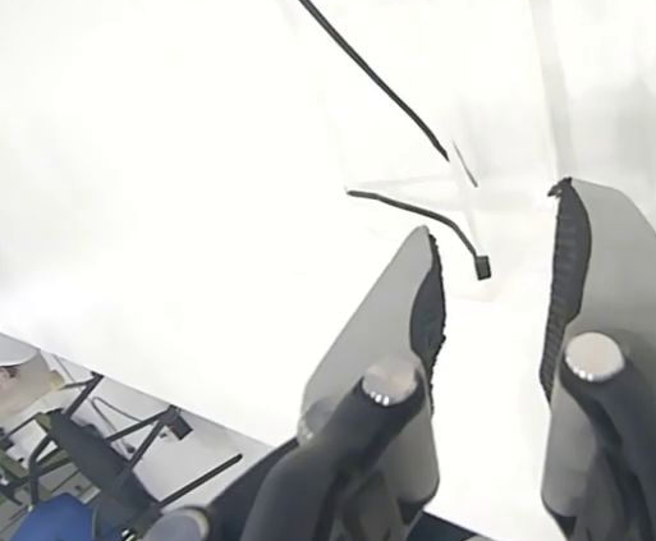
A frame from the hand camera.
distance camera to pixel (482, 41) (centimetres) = 14.8
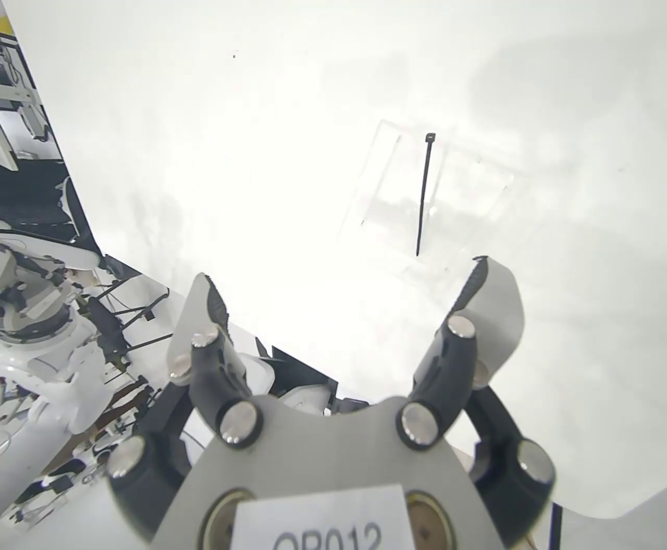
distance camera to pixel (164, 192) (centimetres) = 36.6
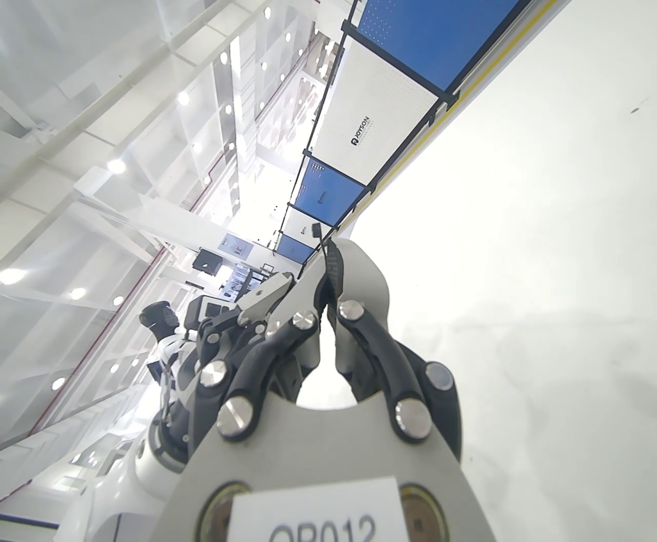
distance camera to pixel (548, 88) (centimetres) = 22.3
